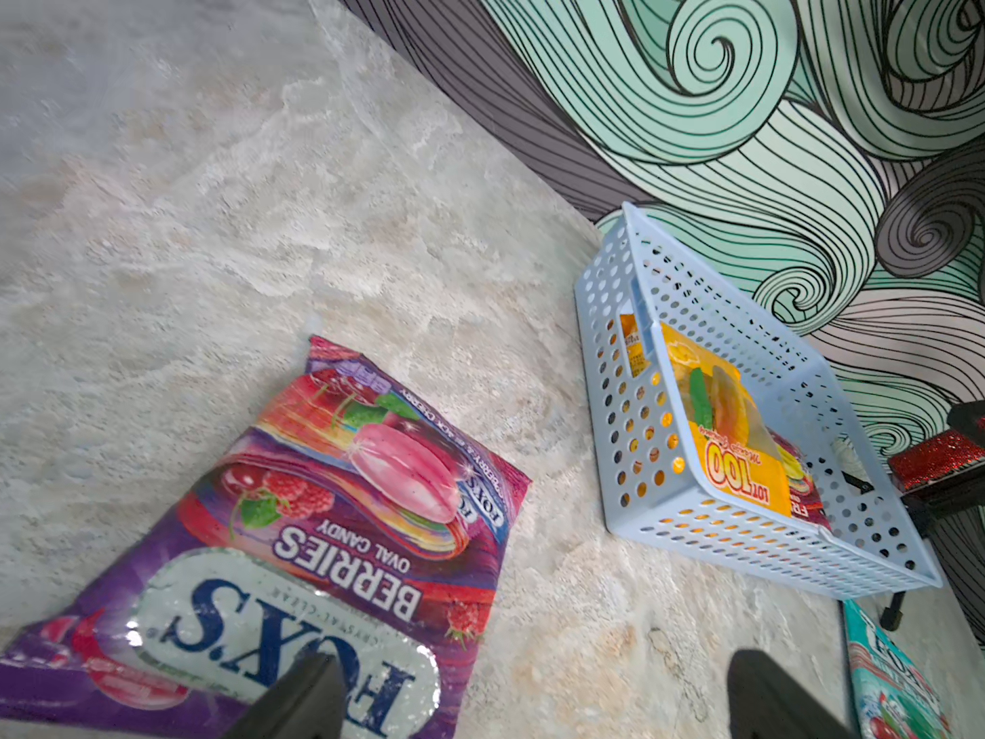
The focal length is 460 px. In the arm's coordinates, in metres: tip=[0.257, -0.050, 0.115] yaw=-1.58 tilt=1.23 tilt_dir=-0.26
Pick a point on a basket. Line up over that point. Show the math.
Basket: at (834, 564)
Spot straight below the gripper: (382, 723)
Error right in the image ≈ 0.329 m
Error up in the image ≈ 0.118 m
Image right, in the arm's axes = (cos(yaw), sin(yaw)) = (cos(-1.58), sin(-1.58)) = (-0.009, -1.000)
Image up, in the arm's axes = (-sin(yaw), cos(yaw)) = (1.000, -0.009)
Move = error right × image right + error up × image up = 0.329 × (-0.009, -1.000) + 0.118 × (1.000, -0.009) = (0.115, -0.330) m
New position = tip + move = (0.257, -0.050) + (0.115, -0.330) = (0.372, -0.380) m
Length of the move = √(0.115² + (-0.330)²) = 0.349 m
Lined up before the move (within 0.02 m)? 0.349 ≥ 0.02, so no
